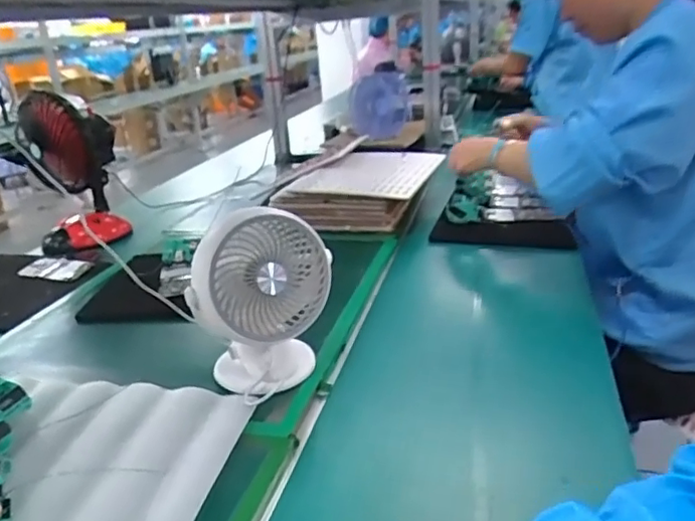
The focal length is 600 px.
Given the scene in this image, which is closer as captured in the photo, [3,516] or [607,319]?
[3,516]

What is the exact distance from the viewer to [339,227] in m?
1.17

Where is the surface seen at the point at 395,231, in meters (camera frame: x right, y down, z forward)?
(0.090, -0.054, 1.154)

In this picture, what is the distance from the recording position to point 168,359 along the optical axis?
92.7 cm

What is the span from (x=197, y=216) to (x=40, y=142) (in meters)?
0.36

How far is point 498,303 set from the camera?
110.9 centimetres

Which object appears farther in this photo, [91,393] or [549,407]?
[549,407]

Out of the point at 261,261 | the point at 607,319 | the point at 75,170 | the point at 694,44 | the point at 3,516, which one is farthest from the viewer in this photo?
the point at 75,170

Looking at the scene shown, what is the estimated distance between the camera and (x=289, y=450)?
568 millimetres

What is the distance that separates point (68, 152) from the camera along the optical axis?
1186mm

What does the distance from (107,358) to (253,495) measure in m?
0.48

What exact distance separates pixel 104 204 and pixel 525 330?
3.033 feet

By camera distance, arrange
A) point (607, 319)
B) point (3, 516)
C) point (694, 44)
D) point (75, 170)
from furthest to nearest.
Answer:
point (75, 170)
point (607, 319)
point (694, 44)
point (3, 516)

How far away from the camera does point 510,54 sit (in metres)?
2.64

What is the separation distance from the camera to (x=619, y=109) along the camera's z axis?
2.922 ft

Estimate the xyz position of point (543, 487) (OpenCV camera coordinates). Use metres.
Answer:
(0.361, 0.419, 1.143)

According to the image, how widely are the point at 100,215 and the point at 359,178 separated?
1.960ft

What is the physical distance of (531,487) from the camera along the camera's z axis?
114.2 centimetres

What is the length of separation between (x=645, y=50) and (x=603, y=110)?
0.386 feet

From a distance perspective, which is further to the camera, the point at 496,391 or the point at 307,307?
the point at 496,391

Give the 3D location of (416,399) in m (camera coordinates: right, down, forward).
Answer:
(0.127, 0.258, 1.130)

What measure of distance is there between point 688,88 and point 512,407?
604 mm

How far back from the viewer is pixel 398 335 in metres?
1.11
